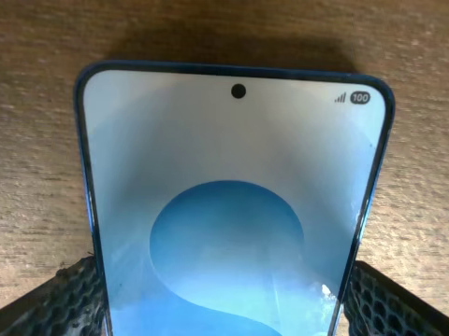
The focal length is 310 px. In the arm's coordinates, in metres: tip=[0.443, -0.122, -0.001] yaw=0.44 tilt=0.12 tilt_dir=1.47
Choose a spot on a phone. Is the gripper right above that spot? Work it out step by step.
Phone: at (232, 150)
Going straight down, the gripper lands at: (228, 275)
Gap right in the image ≈ -0.001 m
Gap up in the image ≈ 0.043 m
Image right, in the arm's axes = (cos(yaw), sin(yaw)) = (cos(0.44), sin(0.44)) = (0.905, 0.426)
Image up, in the arm's axes = (-sin(yaw), cos(yaw)) = (-0.426, 0.905)
Move = gap right × image right + gap up × image up = -0.001 × (0.905, 0.426) + 0.043 × (-0.426, 0.905) = (-0.019, 0.038) m
Target = tip + move = (0.443, -0.122) + (-0.019, 0.038) = (0.424, -0.084) m
Distance to move = √((-0.019)² + 0.038²) = 0.042 m
Lined up (within 0.02 m)? 0.042 ≥ 0.02, so no
